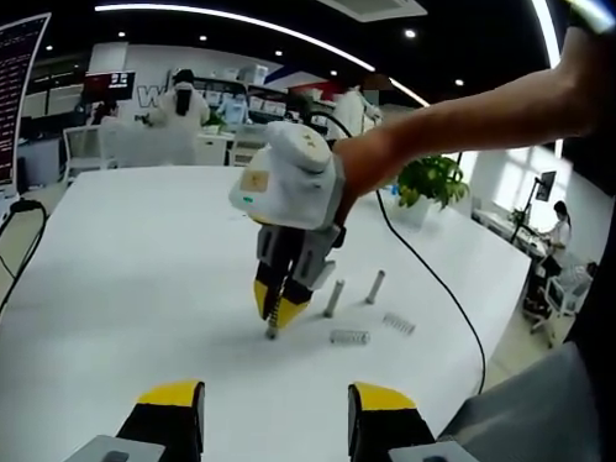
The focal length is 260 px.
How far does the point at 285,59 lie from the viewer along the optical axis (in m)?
5.231

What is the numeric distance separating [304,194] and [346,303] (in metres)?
0.263

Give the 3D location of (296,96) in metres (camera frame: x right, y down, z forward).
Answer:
(-0.131, -2.228, 3.931)

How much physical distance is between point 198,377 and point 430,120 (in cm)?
33.3

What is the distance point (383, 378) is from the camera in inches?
10.54

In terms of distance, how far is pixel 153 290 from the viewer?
12.01 inches

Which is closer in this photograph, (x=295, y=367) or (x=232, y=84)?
(x=295, y=367)

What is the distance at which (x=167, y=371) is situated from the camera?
20.4 cm

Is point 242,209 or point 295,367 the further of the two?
point 295,367

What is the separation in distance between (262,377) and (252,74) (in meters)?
6.153

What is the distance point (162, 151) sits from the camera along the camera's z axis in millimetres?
1154

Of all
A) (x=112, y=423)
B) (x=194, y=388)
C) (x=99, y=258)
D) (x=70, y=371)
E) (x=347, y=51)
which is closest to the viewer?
(x=194, y=388)

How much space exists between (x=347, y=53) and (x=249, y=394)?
5.234 metres

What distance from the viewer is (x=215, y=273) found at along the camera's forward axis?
1.254 ft

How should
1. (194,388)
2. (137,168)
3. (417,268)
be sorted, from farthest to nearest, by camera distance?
1. (137,168)
2. (417,268)
3. (194,388)

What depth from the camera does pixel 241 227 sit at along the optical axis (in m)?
0.557

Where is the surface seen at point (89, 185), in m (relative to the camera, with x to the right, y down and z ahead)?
(-0.702, -0.179, 0.628)

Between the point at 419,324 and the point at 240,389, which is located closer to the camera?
the point at 240,389

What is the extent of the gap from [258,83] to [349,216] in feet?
18.057

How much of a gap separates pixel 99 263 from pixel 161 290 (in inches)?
5.35

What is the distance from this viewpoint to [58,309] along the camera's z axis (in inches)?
8.23

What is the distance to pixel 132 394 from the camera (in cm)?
16.5

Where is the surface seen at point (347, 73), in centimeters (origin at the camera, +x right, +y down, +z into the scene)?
(105.9, -392.7, 560.9)
